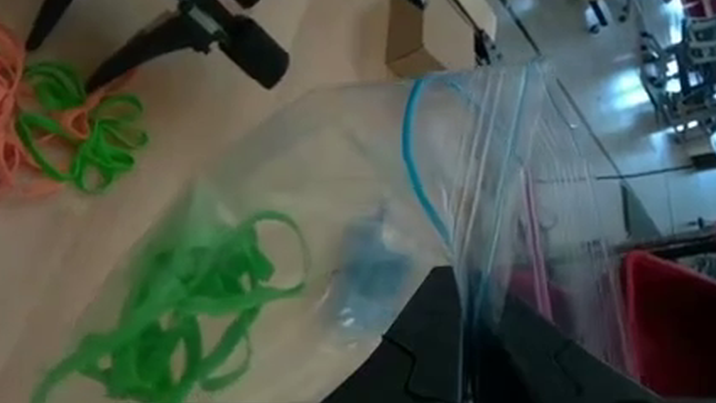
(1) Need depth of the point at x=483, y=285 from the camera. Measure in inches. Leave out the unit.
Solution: 3.5
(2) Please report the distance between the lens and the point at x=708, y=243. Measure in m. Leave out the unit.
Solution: 1.370
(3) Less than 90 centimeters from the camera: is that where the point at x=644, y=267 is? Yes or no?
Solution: no
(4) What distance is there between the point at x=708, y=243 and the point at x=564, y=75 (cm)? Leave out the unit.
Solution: 259.6
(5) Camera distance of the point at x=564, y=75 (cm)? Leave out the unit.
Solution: 370.8
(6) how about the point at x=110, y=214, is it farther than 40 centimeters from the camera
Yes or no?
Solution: no
